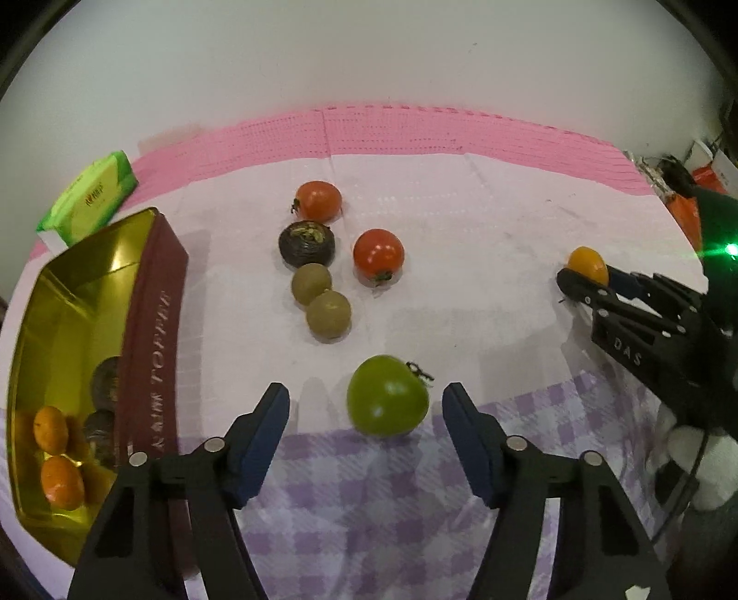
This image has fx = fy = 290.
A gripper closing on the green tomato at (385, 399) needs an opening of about 1.4 in.
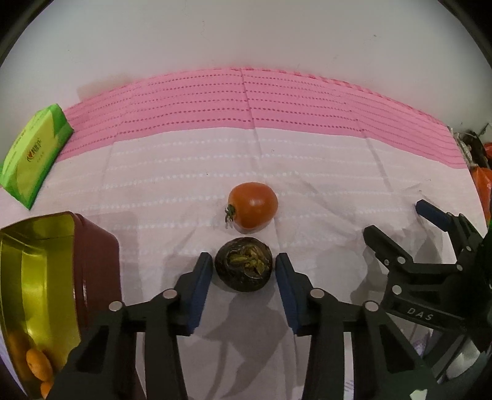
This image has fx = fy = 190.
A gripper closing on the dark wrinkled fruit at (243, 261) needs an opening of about 1.4 in.
